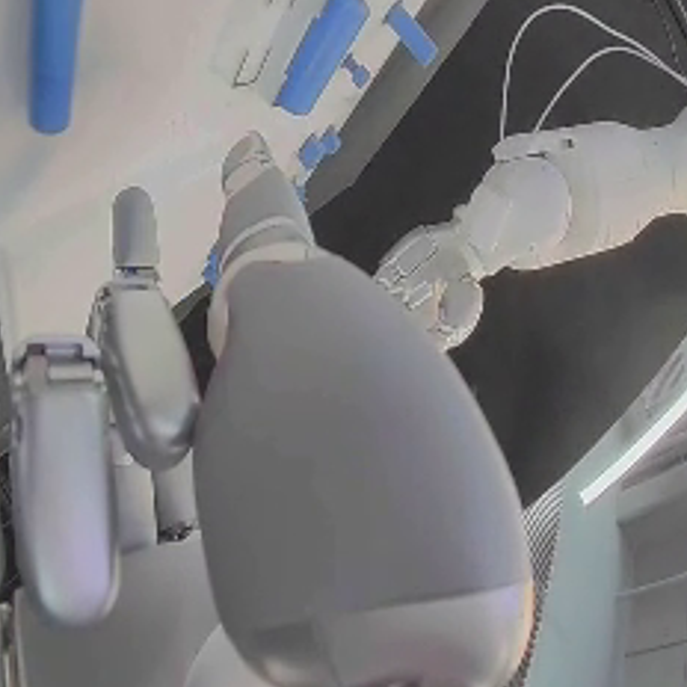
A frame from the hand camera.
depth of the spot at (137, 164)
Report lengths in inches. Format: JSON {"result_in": 6.6}
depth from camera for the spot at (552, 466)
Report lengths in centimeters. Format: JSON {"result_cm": 119.6}
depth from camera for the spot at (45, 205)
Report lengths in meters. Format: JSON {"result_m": 0.130}
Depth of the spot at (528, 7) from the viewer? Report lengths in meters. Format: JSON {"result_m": 0.612}
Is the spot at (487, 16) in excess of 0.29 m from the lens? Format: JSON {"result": true}
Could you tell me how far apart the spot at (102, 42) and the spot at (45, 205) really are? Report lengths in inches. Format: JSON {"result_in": 2.6}
